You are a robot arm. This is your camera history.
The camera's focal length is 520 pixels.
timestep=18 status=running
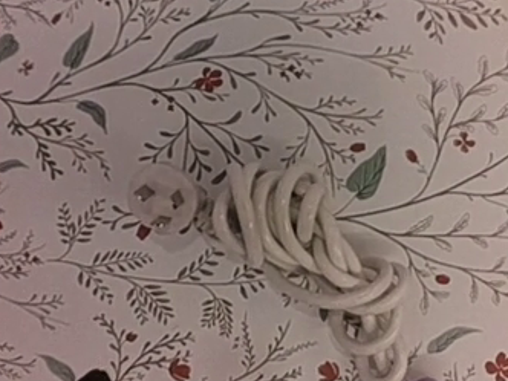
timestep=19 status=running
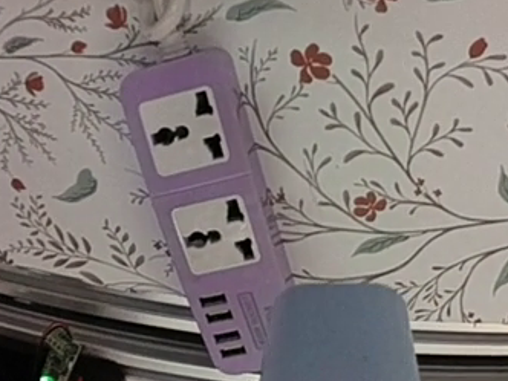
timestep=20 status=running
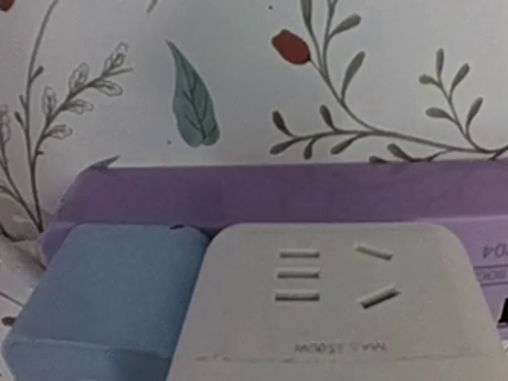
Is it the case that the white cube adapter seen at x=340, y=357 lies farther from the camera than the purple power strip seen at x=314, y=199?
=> No.
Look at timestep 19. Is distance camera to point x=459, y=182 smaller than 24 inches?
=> Yes.
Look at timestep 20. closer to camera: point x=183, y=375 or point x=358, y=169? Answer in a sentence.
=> Point x=183, y=375 is the nearer one.
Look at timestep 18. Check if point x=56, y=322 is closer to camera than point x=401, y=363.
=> No.
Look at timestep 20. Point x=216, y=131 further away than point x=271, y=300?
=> Yes.
